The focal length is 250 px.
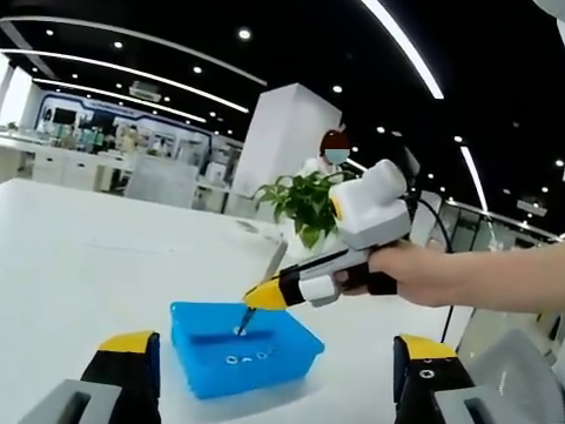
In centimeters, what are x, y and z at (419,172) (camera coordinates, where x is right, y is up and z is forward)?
(125.8, 37.0, 200.6)

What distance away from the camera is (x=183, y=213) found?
1033mm

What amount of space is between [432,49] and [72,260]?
8.728 ft

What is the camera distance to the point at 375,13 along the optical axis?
123.6 cm

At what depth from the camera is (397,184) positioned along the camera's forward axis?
0.208 m

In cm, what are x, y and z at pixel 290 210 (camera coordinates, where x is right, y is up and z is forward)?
(2.7, 0.3, 80.4)

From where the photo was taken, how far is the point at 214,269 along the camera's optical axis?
0.552 meters

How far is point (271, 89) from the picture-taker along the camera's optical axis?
12.093ft

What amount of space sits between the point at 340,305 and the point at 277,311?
0.255m

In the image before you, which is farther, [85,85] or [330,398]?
[85,85]

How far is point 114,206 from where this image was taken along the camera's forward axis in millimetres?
760

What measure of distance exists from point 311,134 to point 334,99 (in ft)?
2.469

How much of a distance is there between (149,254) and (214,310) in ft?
0.955

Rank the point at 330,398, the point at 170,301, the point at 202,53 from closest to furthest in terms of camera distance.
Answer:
the point at 330,398
the point at 170,301
the point at 202,53

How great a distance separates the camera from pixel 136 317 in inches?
11.14

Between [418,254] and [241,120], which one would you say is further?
[241,120]

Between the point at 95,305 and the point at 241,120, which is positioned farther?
the point at 241,120

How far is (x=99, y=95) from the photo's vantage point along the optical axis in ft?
12.389

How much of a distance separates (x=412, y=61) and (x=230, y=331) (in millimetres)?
2239

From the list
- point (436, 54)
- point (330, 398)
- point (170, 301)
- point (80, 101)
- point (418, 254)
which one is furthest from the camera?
point (80, 101)

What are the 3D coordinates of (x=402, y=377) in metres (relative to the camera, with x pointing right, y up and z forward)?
(0.046, -0.063, 0.071)

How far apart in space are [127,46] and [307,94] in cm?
301.1

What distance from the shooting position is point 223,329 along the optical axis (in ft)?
1.033
